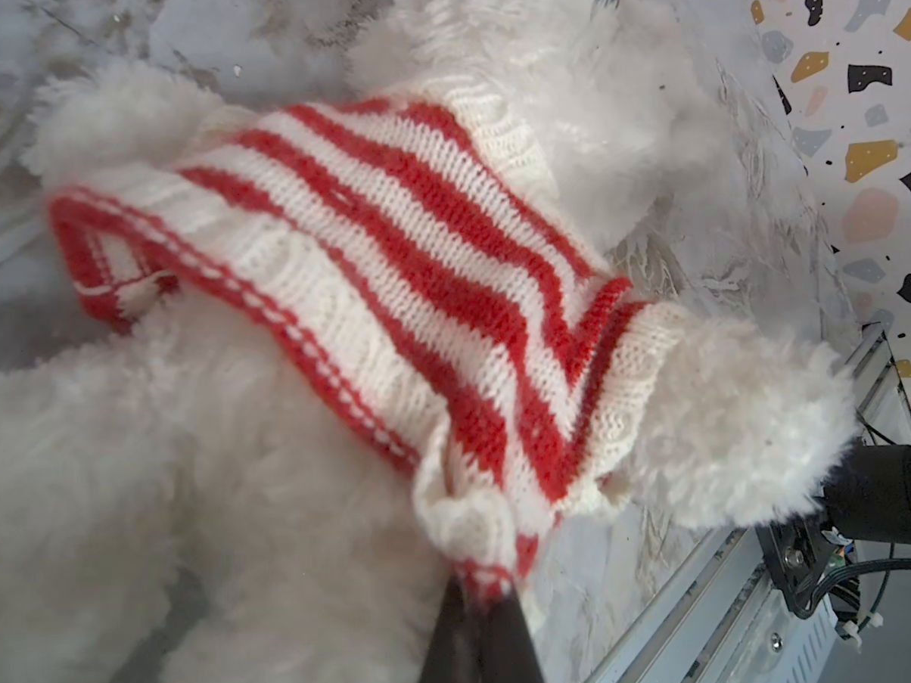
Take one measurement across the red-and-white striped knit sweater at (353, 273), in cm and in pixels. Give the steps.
Real span ~ 10.7 cm
Edges: (194, 156), (614, 466)
Span in the image = sqrt((614 - 194)**2 + (466 - 156)**2) = 522 px
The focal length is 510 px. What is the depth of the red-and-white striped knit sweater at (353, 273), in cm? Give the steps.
Distance from the camera = focal length * real span / span in the image = 510 * 10.7 / 522 = 10.5 cm
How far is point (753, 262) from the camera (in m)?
0.428
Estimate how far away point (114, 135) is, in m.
0.128
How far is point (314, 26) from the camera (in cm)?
21.0
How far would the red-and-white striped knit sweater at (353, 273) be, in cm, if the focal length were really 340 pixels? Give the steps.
Distance from the camera = focal length * real span / span in the image = 340 * 10.7 / 522 = 7.0 cm
